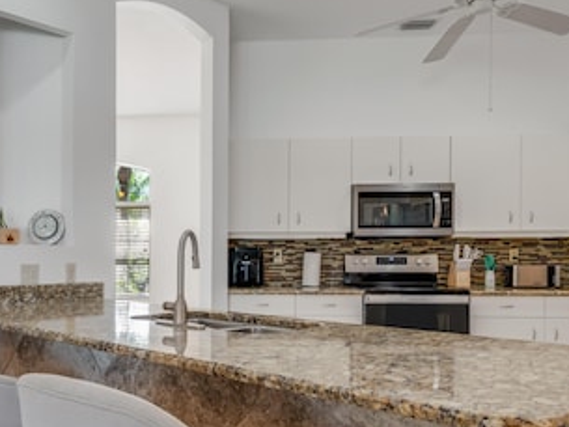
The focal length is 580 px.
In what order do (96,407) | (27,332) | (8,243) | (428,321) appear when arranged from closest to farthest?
(96,407) → (27,332) → (8,243) → (428,321)

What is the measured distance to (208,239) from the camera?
4.10 meters

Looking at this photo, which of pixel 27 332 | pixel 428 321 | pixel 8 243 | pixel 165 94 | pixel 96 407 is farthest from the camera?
pixel 165 94

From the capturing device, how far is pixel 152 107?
6.99 metres

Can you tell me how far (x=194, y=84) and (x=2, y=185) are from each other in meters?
3.47

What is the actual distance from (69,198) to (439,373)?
241cm

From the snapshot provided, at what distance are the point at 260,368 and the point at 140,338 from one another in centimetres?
56

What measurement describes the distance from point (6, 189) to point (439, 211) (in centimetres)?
324

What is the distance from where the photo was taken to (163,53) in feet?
17.5

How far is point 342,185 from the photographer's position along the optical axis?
4904mm

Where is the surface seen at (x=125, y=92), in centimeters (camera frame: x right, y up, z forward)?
(-177, 134, 637)

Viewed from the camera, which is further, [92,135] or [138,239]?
[138,239]

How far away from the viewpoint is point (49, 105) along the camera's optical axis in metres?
3.18

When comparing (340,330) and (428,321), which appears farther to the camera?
(428,321)

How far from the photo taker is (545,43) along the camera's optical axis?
5449 millimetres

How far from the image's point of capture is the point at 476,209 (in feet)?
16.5

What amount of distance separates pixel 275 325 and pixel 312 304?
235cm

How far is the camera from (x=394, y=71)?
5301 mm

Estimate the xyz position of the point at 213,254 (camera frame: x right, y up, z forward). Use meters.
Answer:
(-0.52, -0.30, 4.14)

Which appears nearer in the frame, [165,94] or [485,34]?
[485,34]

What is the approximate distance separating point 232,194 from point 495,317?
2.17 m

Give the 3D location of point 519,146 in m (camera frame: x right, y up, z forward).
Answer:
(1.75, 0.49, 5.08)

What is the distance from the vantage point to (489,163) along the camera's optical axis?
5052 mm
